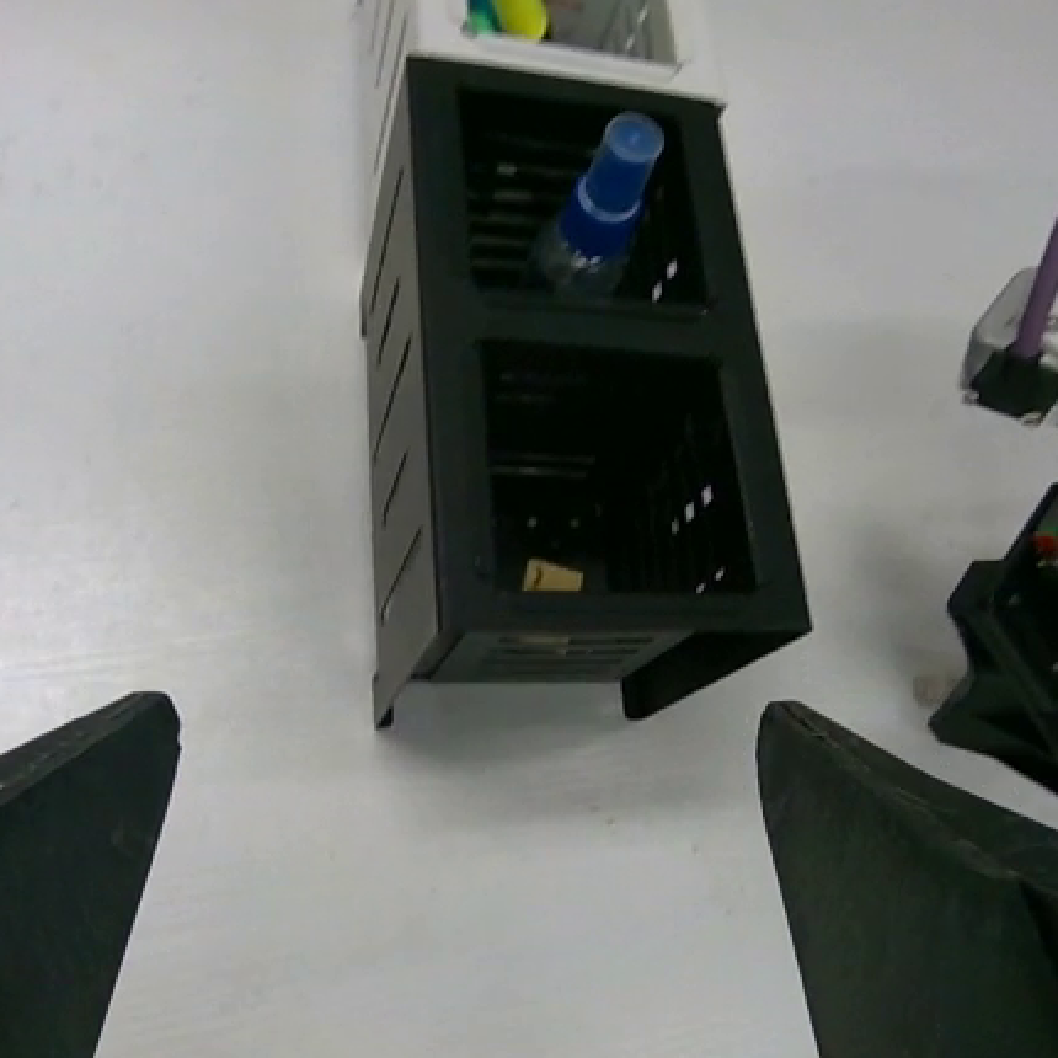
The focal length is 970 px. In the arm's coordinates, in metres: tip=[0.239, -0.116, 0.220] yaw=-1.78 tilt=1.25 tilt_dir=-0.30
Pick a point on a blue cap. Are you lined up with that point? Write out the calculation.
Blue cap: at (601, 210)
Spot straight below the gripper: (334, 853)
Gap right in the image ~ 0.056 m
Gap up in the image ~ 0.176 m
Image right, in the arm's axes = (cos(yaw), sin(yaw)) = (cos(-1.78), sin(-1.78)) = (-0.208, -0.978)
Image up, in the arm's axes = (-sin(yaw), cos(yaw)) = (0.978, -0.208)
Move = gap right * image right + gap up * image up = 0.056 * (-0.208, -0.978) + 0.176 * (0.978, -0.208) = (0.160, -0.091) m
Target = tip + move = (0.239, -0.116) + (0.160, -0.091) = (0.399, -0.207) m
Distance to move = sqrt(0.160**2 + (-0.091)**2) = 0.184 m
Lined up (within 0.02 m)? 0.184 >= 0.02, so no
